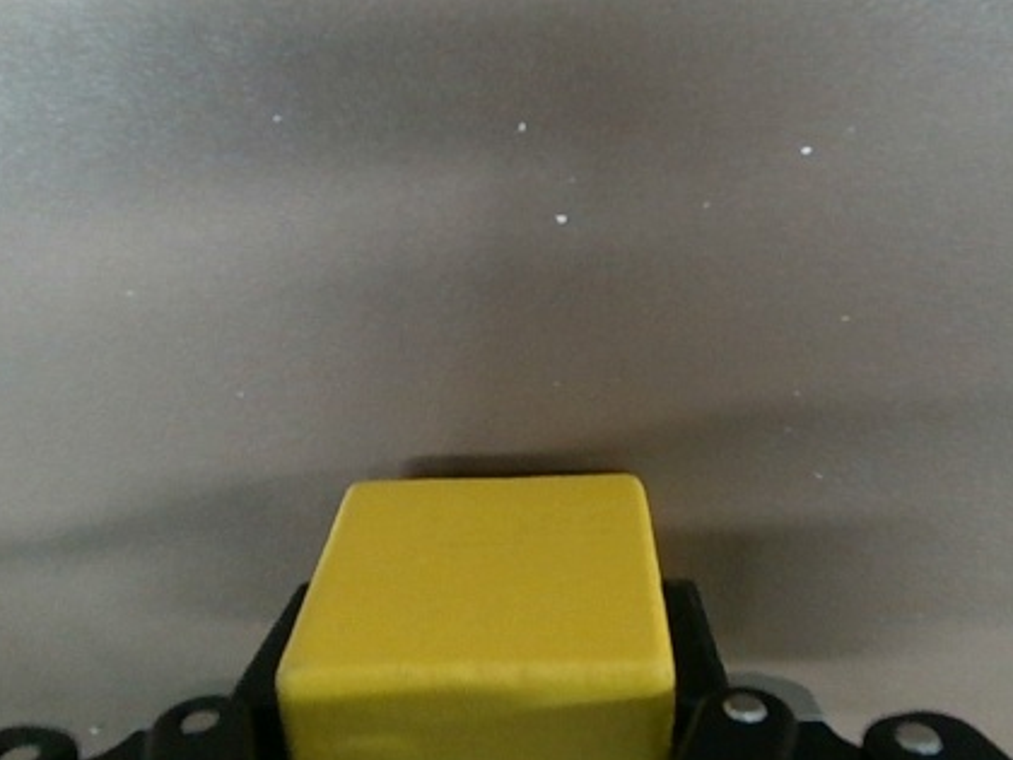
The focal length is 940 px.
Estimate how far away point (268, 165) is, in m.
0.149
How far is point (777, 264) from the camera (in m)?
0.142
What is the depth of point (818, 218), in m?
0.139
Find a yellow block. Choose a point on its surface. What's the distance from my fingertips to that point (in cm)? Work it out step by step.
Where the fingertips would meet: at (496, 628), depth ≈ 16.4 cm
Yellow block: at (481, 671), depth ≈ 11.4 cm
Forward = object depth - fingertip depth = 11.4 - 16.4 = -5.0 cm
Right of the fingertips ≈ 0.1 cm
Down from the fingertips ≈ -1.3 cm
Straight-line distance = √(forward² + right² + down²) = √((-5.0)² + 0.1² + (-1.3)²) = 5.2 cm
